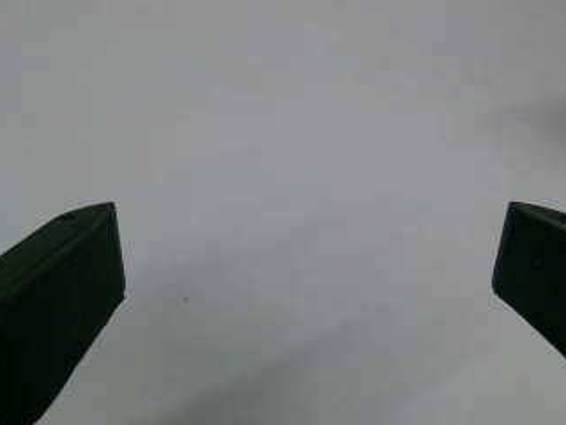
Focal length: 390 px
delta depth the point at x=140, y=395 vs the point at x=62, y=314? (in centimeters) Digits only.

6.2

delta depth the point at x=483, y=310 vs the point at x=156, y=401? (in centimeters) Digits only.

3.9

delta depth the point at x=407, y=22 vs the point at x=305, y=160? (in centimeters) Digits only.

9.7

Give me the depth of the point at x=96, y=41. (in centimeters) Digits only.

23.2

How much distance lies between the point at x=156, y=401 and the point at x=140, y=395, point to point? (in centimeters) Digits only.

0.6

